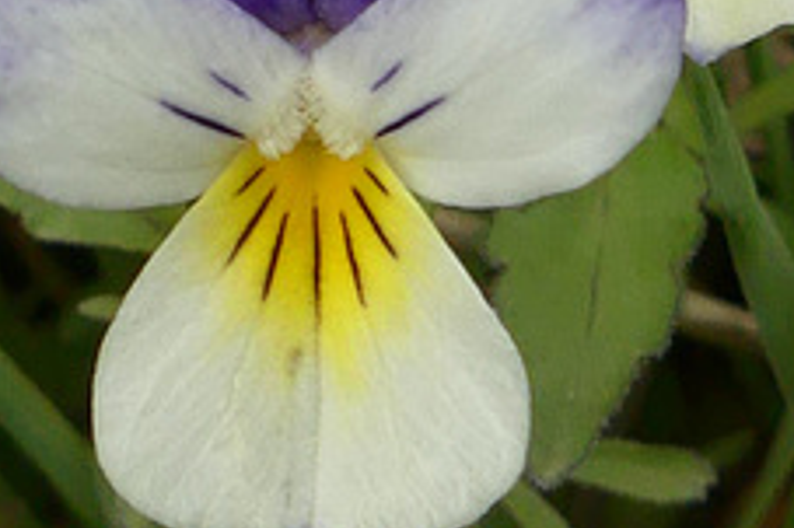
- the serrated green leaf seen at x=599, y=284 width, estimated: 0.6 cm
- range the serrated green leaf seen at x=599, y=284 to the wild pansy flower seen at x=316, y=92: 1.5 cm
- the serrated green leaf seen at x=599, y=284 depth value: 10.5 cm
